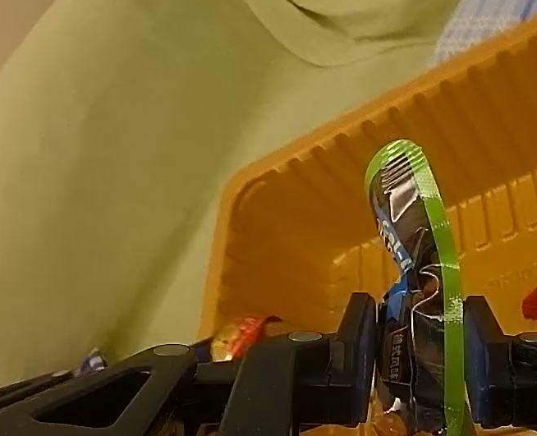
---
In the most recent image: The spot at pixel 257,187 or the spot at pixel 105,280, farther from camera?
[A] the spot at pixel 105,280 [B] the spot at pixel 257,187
A
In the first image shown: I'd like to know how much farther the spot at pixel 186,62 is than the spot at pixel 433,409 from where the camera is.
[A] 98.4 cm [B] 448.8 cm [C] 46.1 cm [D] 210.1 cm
A
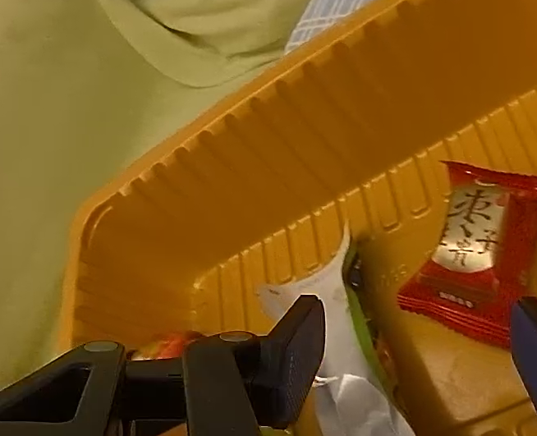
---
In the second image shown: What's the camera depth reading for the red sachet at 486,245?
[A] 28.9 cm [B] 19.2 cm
B
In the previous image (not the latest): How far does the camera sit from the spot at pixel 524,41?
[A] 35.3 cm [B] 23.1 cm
B
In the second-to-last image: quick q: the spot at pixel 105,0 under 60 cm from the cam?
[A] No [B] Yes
A
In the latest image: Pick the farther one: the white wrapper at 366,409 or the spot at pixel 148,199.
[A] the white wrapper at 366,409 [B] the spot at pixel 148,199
B
